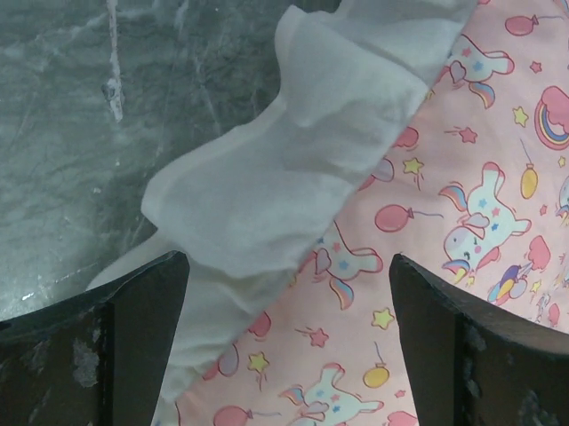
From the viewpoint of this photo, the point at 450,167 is 18.8 cm away.
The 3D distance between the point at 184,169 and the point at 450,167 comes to 13.4 cm.
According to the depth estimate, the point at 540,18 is 20.2 cm from the camera.
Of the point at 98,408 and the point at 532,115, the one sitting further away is the point at 532,115.
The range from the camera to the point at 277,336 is 18.9 cm.
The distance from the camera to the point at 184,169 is 19.7 cm.
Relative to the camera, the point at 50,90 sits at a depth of 23.8 cm.
